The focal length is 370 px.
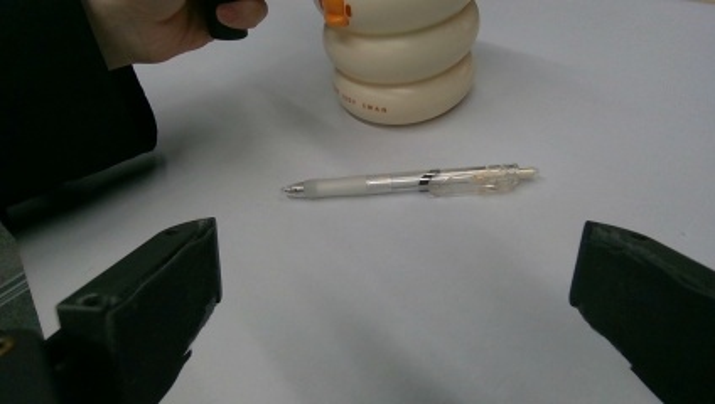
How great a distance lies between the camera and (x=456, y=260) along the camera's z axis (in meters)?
0.18

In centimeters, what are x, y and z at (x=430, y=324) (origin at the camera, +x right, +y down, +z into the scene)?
(3.3, 5.4, 16.2)

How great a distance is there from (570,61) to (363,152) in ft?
0.56

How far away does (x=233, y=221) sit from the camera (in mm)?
224

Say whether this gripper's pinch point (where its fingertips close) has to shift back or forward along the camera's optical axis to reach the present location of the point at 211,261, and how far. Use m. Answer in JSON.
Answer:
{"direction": "back", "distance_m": 0.033}

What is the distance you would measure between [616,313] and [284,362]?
131mm

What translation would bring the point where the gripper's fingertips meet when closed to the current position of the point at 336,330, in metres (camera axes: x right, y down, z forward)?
(-0.018, 0.052, 0.055)

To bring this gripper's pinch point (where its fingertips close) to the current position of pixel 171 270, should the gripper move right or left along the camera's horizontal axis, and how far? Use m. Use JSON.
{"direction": "left", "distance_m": 0.043}

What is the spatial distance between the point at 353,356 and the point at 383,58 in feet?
0.52

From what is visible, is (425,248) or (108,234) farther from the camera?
(108,234)

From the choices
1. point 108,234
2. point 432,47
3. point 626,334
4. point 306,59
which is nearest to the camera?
point 626,334

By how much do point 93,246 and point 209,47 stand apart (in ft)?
0.85

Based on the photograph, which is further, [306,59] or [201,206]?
[306,59]

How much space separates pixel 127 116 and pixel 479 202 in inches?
8.55

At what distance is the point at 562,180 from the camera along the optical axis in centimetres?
20.0

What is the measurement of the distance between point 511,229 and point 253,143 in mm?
186

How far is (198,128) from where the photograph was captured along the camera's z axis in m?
0.30

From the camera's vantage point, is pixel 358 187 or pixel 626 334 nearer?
pixel 626 334

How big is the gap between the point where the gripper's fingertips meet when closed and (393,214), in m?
0.09

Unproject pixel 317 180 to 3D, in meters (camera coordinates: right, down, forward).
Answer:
(-0.024, -0.013, 0.224)

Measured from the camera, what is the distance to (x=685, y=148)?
19.9 centimetres

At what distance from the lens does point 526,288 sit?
6.46 inches

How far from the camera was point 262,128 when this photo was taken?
0.28 metres

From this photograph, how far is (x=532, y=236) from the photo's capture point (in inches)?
7.12

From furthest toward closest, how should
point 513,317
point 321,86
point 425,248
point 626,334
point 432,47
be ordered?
point 321,86 > point 432,47 > point 425,248 > point 513,317 > point 626,334

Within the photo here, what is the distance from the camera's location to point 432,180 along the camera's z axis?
8.15 inches

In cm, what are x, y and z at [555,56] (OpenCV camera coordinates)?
(15.1, -11.1, 27.7)
